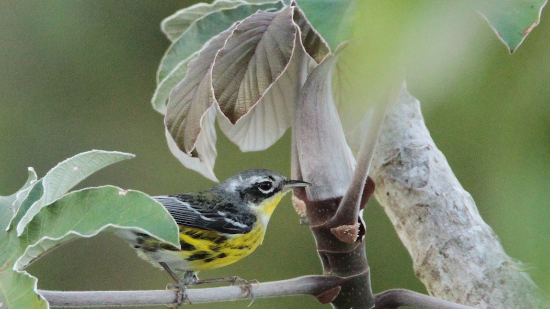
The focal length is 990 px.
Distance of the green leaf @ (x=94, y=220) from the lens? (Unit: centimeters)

About 49.9 cm.

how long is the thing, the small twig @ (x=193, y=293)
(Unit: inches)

About 6.3 in.

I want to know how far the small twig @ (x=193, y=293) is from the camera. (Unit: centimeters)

About 54.8 cm.

